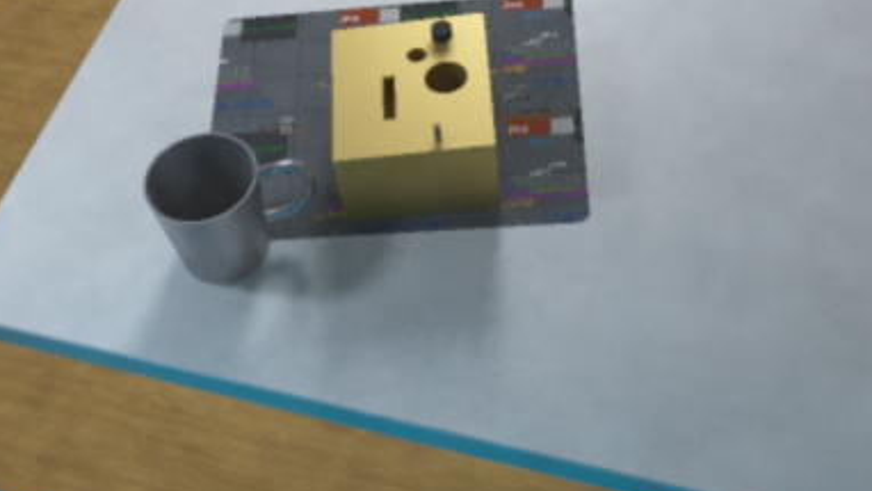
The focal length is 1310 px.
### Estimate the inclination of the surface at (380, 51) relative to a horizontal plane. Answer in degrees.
0°

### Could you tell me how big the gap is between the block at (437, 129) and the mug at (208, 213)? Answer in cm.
2 centimeters

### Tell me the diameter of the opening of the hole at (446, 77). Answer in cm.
4 centimeters

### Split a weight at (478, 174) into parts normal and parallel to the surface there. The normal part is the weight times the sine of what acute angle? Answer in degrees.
0°

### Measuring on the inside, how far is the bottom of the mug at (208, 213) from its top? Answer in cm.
9 centimeters

